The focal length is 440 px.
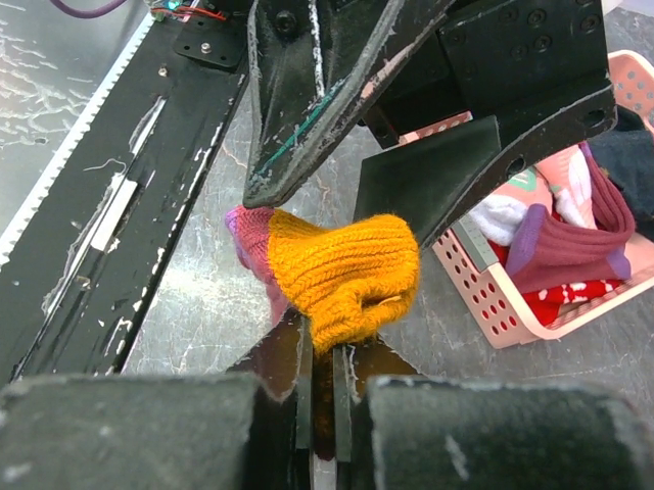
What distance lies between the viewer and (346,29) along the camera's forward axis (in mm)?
128

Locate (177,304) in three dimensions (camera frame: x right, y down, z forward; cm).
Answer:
(-12.1, 4.8, 35.9)

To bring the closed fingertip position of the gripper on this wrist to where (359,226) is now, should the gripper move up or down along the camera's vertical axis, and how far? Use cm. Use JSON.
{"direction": "up", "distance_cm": 2.2}

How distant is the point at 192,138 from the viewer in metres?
0.427

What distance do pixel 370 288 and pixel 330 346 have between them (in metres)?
0.019

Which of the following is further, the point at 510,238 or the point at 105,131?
the point at 105,131

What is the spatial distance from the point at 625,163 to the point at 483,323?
0.723 feet

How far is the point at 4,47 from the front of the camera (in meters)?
0.441

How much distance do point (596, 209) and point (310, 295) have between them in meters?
0.388

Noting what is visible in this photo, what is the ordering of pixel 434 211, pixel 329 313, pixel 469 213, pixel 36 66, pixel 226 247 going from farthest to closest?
pixel 36 66, pixel 226 247, pixel 469 213, pixel 434 211, pixel 329 313

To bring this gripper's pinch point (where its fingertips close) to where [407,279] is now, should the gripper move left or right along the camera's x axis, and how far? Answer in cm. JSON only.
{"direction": "right", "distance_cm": 2.1}

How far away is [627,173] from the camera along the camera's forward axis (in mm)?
417

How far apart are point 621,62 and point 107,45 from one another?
1.753 feet

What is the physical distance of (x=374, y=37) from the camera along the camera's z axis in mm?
118

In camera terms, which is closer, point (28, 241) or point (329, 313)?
point (329, 313)

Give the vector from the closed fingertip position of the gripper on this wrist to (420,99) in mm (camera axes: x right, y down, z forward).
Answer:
(40, -78, 34)

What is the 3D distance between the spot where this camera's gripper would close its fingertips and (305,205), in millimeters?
271

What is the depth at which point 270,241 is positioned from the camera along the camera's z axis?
0.121 metres

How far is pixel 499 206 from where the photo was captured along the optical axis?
1.125 ft

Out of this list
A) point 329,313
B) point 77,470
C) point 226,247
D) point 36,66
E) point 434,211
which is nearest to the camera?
point 77,470

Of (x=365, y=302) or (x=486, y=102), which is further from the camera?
(x=486, y=102)

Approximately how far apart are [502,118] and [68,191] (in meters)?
0.363

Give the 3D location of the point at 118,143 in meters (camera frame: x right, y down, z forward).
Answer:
(-0.194, -0.095, 0.411)

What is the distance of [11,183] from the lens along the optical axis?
381 mm

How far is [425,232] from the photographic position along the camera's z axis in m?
0.155

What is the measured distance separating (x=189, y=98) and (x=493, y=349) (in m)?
0.375

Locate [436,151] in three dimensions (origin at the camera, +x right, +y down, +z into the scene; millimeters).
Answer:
(44, -37, 174)
